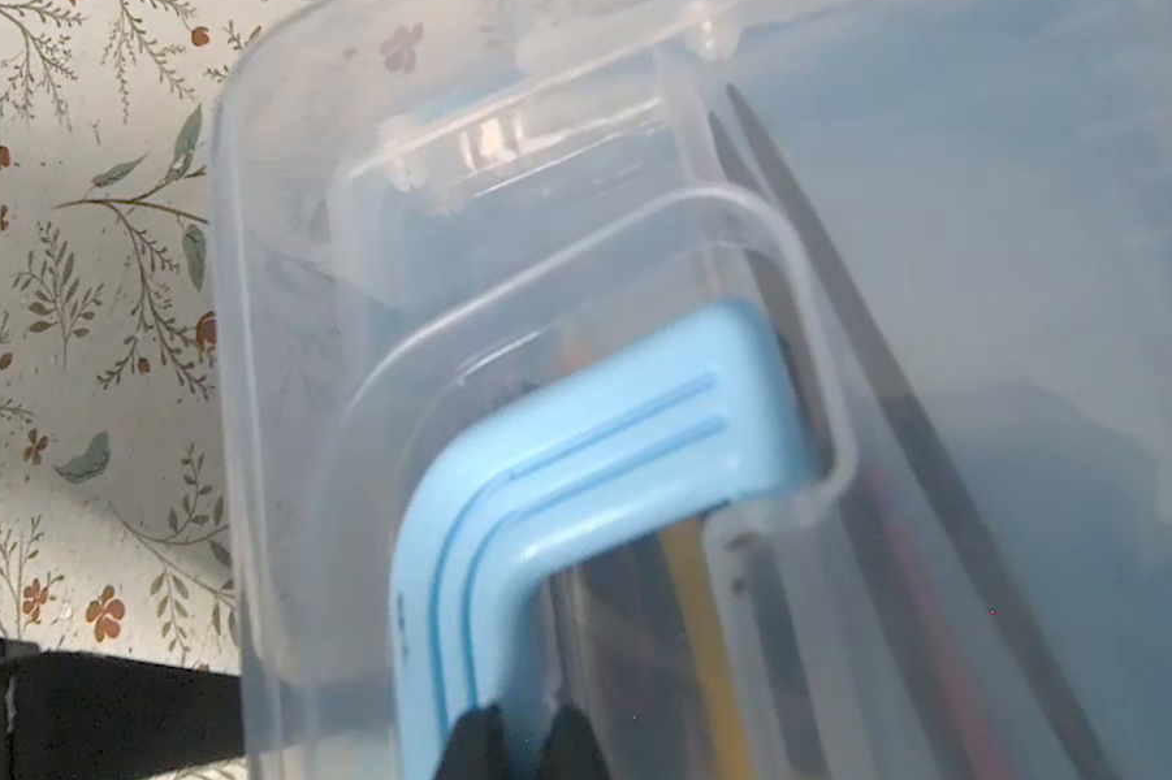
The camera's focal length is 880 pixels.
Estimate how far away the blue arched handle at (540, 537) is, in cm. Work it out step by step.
Actual size ≈ 5.7 cm
Edges: (393, 665), (771, 340)
Apparent size = √((771 - 393)² + (665 - 340)²) = 499 px
Distance from the camera = focal length · actual size / apparent size = 880 · 5.7 / 499 = 10.1 cm
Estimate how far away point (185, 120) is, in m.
0.318
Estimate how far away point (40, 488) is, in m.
0.314
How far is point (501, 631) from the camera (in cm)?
9.7
